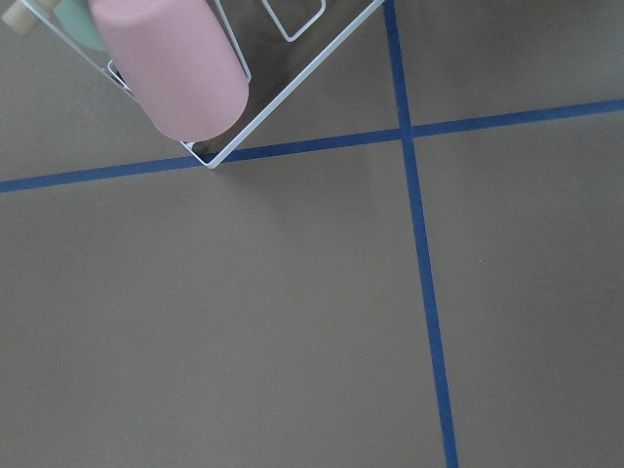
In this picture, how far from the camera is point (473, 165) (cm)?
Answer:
38.8
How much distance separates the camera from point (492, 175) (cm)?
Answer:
38.6
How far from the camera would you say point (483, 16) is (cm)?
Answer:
39.6
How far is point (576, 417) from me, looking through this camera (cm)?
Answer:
36.9
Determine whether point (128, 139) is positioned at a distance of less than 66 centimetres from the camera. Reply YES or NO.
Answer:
YES
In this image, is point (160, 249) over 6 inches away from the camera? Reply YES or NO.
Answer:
YES
